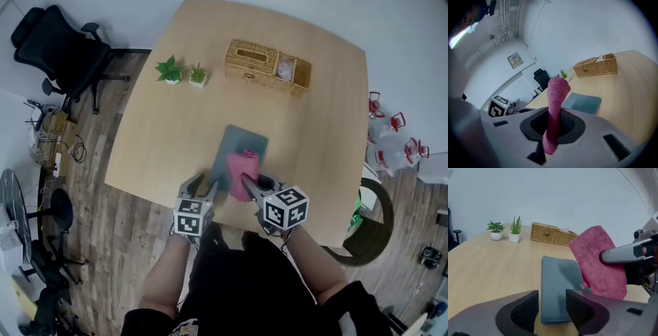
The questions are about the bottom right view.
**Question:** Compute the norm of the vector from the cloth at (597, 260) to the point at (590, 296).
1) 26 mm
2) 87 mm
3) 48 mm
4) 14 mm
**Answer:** 2

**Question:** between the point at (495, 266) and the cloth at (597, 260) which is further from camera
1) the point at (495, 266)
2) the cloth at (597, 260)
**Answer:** 1

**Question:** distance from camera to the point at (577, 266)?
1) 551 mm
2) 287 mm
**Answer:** 2

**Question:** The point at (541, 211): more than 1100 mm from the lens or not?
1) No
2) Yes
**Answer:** 1

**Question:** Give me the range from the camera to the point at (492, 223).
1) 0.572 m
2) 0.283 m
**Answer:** 2

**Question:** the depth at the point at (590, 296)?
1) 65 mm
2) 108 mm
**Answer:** 1

